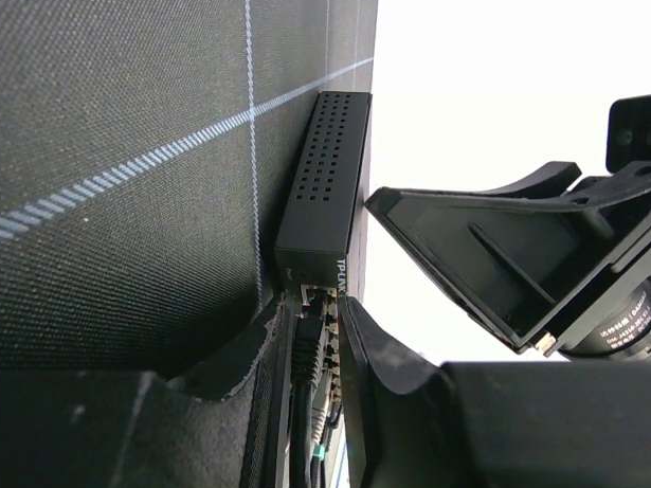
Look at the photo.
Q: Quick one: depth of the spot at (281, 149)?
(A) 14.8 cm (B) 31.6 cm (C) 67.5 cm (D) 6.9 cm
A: A
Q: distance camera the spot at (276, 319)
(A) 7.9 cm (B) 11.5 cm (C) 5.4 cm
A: B
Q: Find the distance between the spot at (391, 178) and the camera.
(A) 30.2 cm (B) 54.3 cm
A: B
